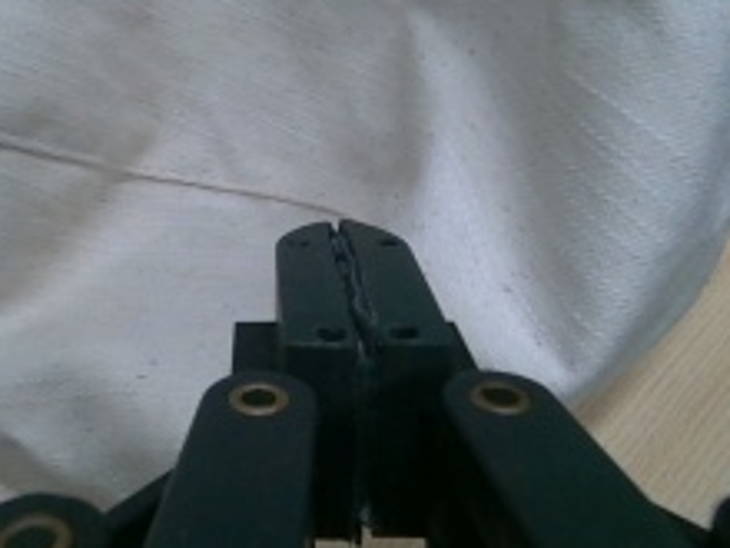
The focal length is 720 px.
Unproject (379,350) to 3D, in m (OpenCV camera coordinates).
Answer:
(0.001, 0.008, 0.081)

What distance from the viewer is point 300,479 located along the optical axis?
0.204 ft

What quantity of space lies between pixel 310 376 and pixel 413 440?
13mm

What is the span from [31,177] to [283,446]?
0.397ft

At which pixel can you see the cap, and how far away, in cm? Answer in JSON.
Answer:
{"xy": [220, 44], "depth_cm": 18.2}

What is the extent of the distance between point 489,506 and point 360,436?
0.072ft

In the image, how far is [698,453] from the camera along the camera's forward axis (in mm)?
174

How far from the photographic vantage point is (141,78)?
0.175 m

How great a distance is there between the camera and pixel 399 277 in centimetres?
9.6

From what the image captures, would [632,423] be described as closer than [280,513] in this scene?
No

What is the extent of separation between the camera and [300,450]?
66 mm

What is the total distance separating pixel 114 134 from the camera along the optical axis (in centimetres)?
16.9

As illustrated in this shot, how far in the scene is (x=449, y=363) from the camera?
0.082m

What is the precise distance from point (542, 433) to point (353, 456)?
2.3cm

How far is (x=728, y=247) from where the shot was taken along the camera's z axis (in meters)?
0.202

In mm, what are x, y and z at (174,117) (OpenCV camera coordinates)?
(-48, -39, 175)
